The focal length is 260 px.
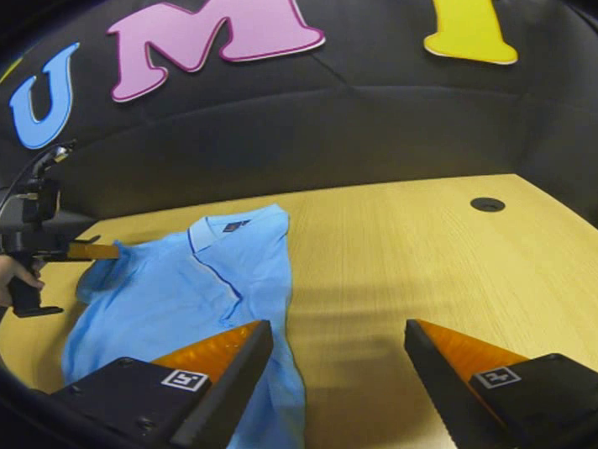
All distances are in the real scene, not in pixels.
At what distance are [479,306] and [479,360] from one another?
0.14 m

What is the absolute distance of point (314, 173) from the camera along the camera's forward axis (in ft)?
1.65

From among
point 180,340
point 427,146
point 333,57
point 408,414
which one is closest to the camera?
point 408,414

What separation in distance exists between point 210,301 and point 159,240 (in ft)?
0.80

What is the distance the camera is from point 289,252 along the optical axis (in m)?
0.33

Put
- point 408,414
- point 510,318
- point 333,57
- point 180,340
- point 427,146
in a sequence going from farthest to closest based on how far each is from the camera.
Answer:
point 427,146
point 333,57
point 180,340
point 510,318
point 408,414

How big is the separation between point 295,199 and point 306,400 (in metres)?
0.41

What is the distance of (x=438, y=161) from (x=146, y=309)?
0.57 metres

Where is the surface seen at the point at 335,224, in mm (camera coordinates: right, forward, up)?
(54, 375, 1)

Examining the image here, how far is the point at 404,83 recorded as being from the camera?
1.063 feet

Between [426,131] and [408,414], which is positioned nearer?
[408,414]

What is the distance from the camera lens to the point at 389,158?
452mm

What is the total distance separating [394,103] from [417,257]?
0.29 meters

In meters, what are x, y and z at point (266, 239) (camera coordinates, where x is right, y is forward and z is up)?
(-0.047, 0.370, -0.024)

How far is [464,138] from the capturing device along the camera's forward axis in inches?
15.10

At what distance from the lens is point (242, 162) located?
0.49m

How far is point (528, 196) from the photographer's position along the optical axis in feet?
1.05

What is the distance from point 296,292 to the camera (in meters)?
0.26

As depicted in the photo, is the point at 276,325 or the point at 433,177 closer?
the point at 276,325

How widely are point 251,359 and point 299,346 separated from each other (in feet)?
0.32

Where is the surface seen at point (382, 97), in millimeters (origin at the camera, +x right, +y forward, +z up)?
(129, 354, 241)

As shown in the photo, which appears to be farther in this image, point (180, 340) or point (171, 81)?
point (171, 81)

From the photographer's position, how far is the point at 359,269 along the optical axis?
270 millimetres
